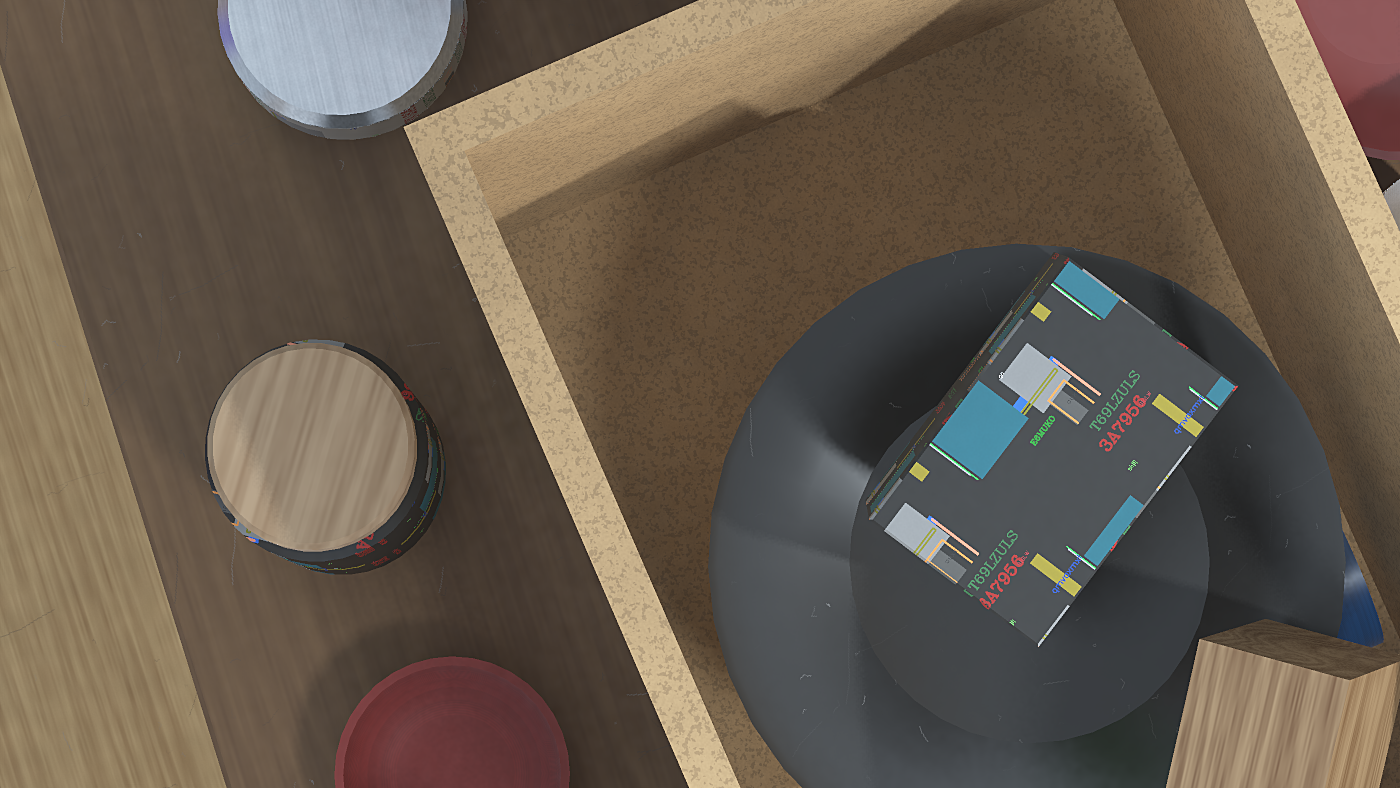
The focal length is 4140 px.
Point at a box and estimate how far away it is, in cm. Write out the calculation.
Position in the image: (1048, 447)
Opposite edges: (948, 579), (1147, 317)
Apparent span = √((1147 − 948)² + (579 − 317)²) = 329 px
True span ≈ 9.9 cm
Distance = focal length × true span / apparent span = 4140 × 9.9 / 329 = 124.6 cm
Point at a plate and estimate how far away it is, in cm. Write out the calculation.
Position in the image: (921, 651)
Opposite edges: (711, 516), (1340, 516)
Apparent span = 1340 − 711 = 629 px
True span ≈ 20.4 cm
Distance = focal length × true span / apparent span = 4140 × 20.4 / 629 = 134.3 cm
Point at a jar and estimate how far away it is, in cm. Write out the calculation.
Position in the image: (325, 457)
Opposite edges: (237, 529), (410, 391)
Apparent span = √((410 − 237)² + (529 − 391)²) = 221 px
True span ≈ 7.2 cm
Distance = focal length × true span / apparent span = 4140 × 7.2 / 221 = 134.9 cm
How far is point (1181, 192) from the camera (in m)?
1.45
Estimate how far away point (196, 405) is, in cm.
145.0
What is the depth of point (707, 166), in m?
1.45
